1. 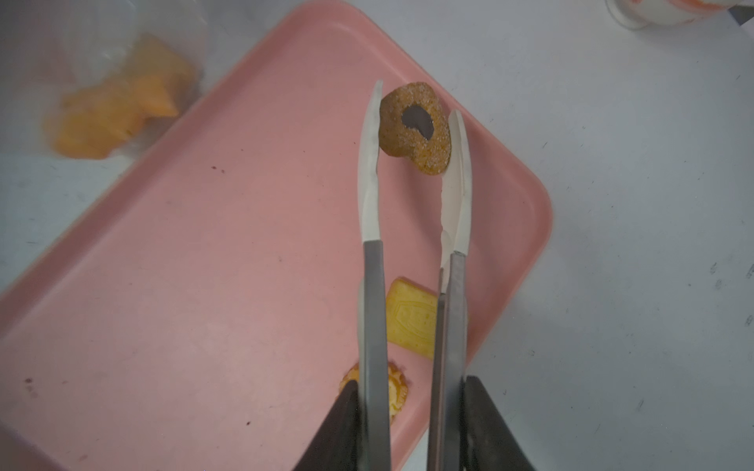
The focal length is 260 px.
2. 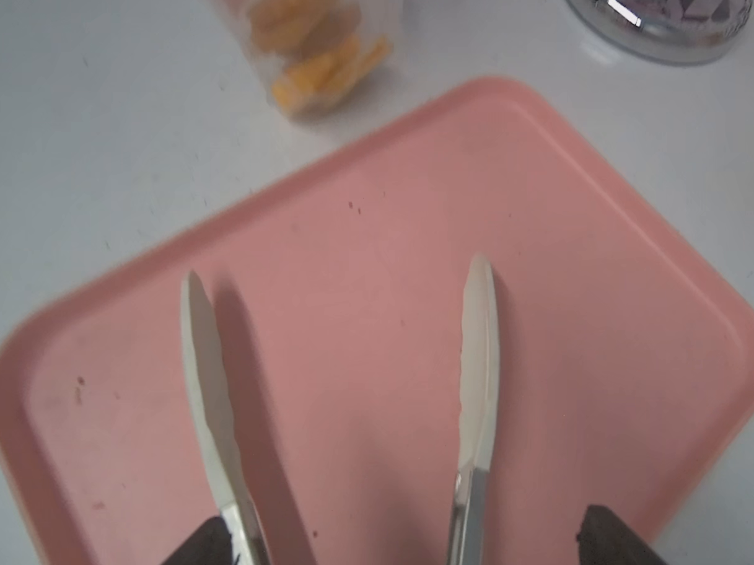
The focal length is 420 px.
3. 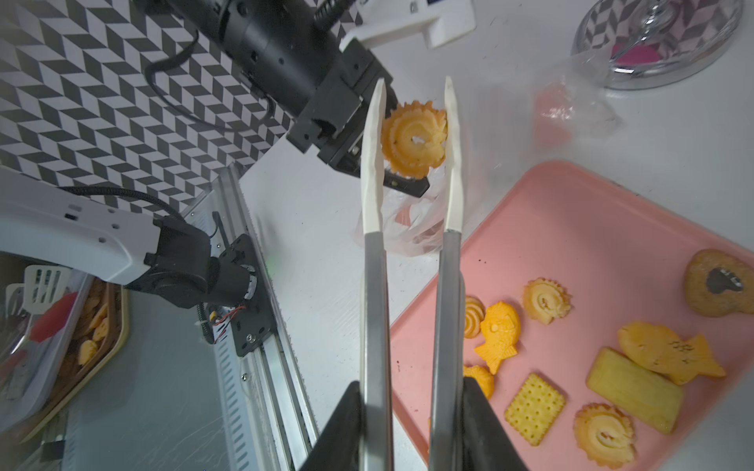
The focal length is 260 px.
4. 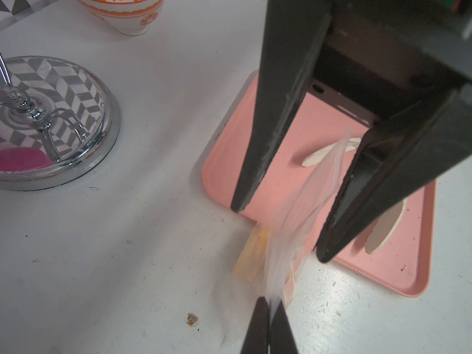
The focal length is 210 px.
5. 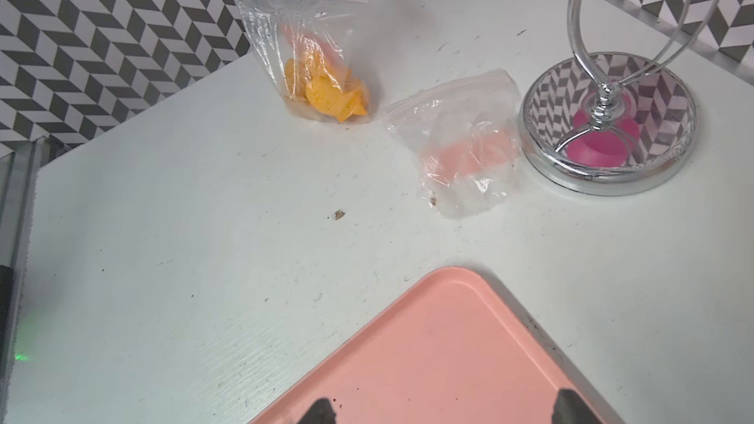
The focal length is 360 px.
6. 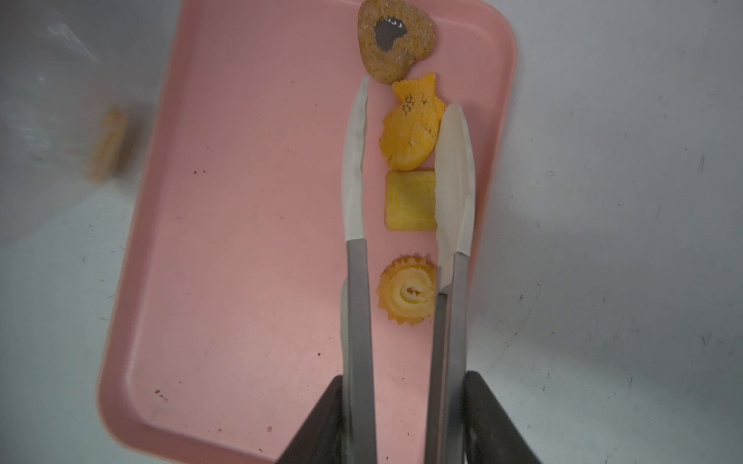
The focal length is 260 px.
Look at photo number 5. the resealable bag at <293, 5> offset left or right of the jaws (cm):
13.6 to the left
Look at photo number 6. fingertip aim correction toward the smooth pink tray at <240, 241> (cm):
10.5 to the left and 0.9 up
